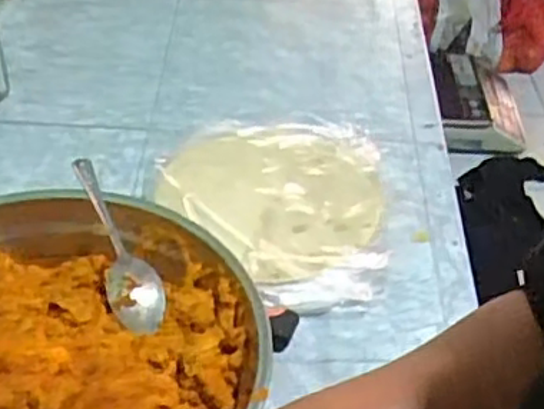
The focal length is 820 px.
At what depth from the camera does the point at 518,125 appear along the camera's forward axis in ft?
6.711

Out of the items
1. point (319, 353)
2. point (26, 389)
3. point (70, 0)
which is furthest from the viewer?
point (70, 0)

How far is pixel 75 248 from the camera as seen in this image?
0.630 m

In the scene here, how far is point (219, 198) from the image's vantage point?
0.696 m

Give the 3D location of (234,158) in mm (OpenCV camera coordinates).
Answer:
(-34, -42, 746)

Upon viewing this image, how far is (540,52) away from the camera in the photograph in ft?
7.434

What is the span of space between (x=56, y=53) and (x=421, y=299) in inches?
19.72

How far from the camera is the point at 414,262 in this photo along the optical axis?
67.1 centimetres

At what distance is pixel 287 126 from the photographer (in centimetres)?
78.3

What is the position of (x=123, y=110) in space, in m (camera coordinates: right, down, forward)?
(-0.149, -0.094, 0.827)

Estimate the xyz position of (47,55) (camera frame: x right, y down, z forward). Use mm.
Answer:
(-245, -163, 900)

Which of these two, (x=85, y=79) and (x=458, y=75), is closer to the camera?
(x=85, y=79)

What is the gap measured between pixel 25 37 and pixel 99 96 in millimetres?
144

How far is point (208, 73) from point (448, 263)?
339mm

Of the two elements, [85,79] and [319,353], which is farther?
[85,79]

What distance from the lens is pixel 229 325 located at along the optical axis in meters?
0.544

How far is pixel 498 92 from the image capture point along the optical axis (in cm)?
211.9

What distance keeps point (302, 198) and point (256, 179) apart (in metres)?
0.045

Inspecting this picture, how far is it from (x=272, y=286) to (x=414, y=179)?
189 mm

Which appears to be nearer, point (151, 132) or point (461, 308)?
point (461, 308)

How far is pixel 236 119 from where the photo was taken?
80.7 cm

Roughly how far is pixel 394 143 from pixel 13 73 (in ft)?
1.331

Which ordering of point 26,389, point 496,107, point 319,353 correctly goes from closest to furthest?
point 26,389
point 319,353
point 496,107
